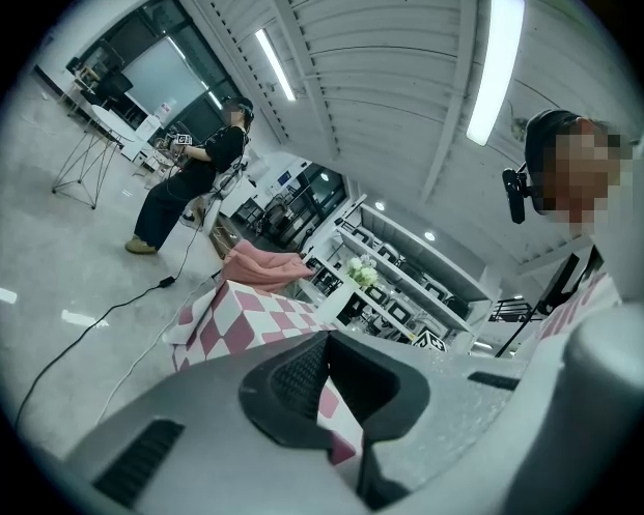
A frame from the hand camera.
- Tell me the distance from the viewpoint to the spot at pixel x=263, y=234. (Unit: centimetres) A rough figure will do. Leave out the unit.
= 518
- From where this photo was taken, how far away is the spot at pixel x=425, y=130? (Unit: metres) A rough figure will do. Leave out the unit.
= 1.33
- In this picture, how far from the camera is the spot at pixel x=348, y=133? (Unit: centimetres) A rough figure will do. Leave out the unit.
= 224
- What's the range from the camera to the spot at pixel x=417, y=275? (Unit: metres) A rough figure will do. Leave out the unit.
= 1.59
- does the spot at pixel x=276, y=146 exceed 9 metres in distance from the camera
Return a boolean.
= False
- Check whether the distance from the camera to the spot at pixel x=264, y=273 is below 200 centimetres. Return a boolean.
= True
